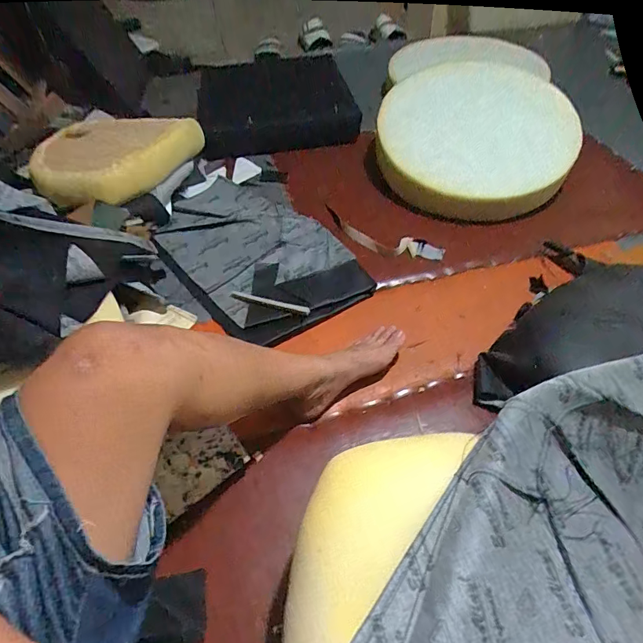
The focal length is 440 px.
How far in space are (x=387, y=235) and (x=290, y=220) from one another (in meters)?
0.236

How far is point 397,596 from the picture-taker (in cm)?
40.9

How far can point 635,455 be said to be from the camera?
0.579 metres

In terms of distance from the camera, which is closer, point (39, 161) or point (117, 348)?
point (117, 348)

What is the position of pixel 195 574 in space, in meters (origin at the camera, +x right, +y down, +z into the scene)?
(-0.175, 0.352, 0.612)

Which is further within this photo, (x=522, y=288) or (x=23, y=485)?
(x=522, y=288)

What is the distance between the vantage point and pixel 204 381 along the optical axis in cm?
47.9

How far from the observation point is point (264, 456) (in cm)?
71.6

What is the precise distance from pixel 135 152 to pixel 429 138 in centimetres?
70.4

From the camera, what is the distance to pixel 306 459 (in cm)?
72.0

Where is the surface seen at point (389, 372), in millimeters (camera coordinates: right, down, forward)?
(124, 93, 804)

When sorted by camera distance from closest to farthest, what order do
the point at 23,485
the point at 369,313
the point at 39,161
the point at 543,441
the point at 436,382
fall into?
the point at 23,485 < the point at 543,441 < the point at 436,382 < the point at 369,313 < the point at 39,161

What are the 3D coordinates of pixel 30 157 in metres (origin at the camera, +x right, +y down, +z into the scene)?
(-0.713, -0.403, 1.083)

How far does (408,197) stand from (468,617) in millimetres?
842

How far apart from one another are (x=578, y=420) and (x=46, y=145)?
1174 millimetres

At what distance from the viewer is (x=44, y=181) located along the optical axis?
1123 mm

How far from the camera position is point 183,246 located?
100.9cm

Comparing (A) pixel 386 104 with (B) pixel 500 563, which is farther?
(A) pixel 386 104

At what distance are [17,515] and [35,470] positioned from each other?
0.033m

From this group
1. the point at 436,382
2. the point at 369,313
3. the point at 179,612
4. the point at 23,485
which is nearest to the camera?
the point at 23,485

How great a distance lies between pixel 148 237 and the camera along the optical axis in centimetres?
103.0

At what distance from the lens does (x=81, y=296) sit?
2.529ft

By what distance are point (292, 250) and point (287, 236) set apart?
4.3cm
